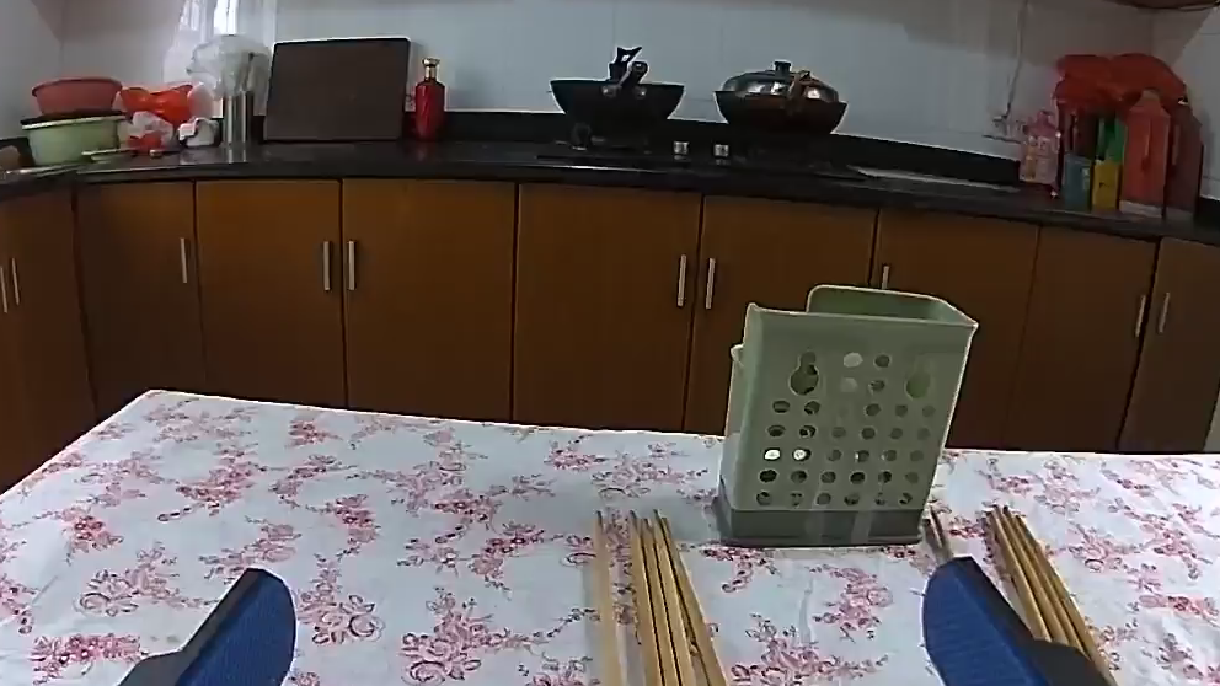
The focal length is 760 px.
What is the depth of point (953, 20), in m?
1.89
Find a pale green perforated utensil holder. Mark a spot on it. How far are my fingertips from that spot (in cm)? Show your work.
Where the fingertips would meet: pixel (608, 551), depth ≈ 13.1 cm
Pale green perforated utensil holder: pixel (847, 384), depth ≈ 39.6 cm
Forward = object depth - fingertip depth = 39.6 - 13.1 = 26.5 cm
Right of the fingertips ≈ 12.8 cm
Down from the fingertips ≈ -1.8 cm
Total distance = √(forward² + right² + down²) = √(26.5² + 12.8² + (-1.8)²) = 29.5 cm
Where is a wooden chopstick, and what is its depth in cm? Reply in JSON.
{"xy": [602, 562], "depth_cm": 39.4}
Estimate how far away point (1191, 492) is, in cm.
49.7
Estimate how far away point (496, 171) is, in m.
1.49
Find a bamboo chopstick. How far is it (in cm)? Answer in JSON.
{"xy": [663, 534], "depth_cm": 42.8}
